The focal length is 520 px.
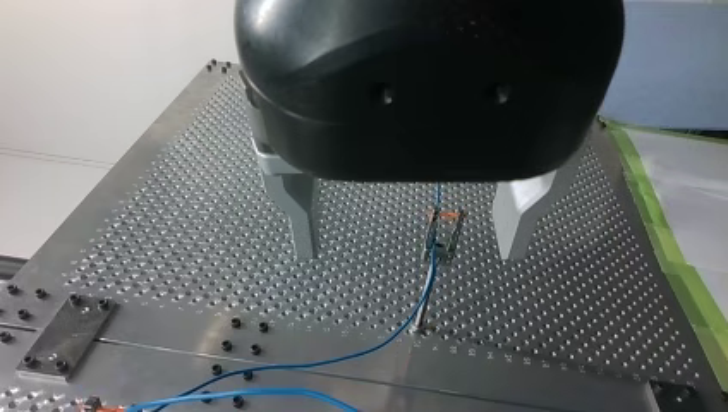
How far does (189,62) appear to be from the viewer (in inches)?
62.09

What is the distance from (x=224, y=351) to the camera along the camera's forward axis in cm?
53.3

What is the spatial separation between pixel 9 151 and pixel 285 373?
1861 millimetres

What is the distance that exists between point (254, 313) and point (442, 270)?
0.785 feet

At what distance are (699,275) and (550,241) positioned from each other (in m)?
0.202

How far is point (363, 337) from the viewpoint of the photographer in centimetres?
56.7

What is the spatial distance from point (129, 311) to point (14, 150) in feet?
5.567

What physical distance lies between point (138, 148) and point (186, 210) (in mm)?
176

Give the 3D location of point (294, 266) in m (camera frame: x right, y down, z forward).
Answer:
(-0.093, 0.055, 0.641)

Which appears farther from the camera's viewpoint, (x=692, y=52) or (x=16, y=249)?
(x=16, y=249)

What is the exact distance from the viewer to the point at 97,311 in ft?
1.802

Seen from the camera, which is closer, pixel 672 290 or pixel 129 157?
pixel 672 290

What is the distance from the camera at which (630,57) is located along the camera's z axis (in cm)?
106.7

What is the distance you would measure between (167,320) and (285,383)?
0.492 feet

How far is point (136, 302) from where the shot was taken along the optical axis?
0.569 metres

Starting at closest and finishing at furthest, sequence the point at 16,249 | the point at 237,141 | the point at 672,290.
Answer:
the point at 672,290, the point at 237,141, the point at 16,249

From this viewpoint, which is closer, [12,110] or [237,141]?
[237,141]

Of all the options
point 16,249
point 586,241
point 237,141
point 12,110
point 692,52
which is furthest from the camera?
point 12,110

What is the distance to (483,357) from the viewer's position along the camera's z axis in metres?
0.564

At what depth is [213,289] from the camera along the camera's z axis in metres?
0.598

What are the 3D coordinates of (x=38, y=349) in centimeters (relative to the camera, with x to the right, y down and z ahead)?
(-32.0, 12.3, 50.5)

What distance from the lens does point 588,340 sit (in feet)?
1.965

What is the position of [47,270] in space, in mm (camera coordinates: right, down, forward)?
(-364, 54, 591)
